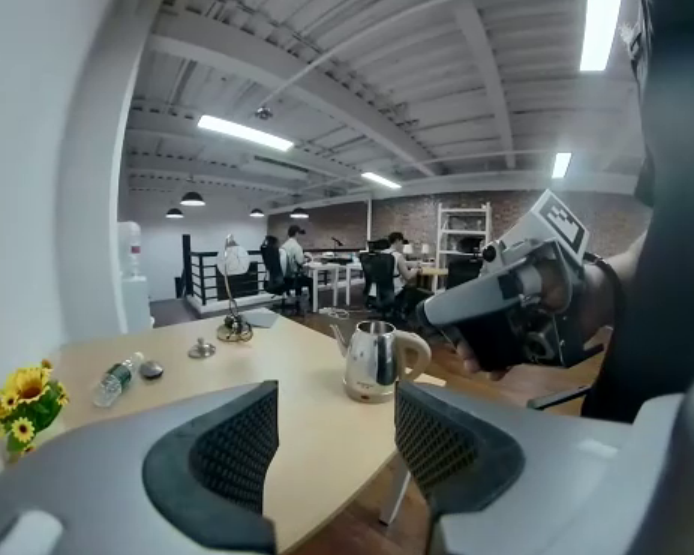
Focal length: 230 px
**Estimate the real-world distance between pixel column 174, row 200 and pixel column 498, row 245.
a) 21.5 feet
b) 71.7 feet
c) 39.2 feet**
a

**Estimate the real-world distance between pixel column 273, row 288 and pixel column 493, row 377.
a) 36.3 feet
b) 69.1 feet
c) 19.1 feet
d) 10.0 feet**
d

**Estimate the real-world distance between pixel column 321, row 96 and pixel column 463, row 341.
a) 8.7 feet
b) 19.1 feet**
a

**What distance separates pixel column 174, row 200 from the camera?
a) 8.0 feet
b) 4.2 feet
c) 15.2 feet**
c

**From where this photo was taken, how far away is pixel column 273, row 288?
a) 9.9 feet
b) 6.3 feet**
a

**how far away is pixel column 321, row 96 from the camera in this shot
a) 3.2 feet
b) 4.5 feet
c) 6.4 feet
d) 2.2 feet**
c

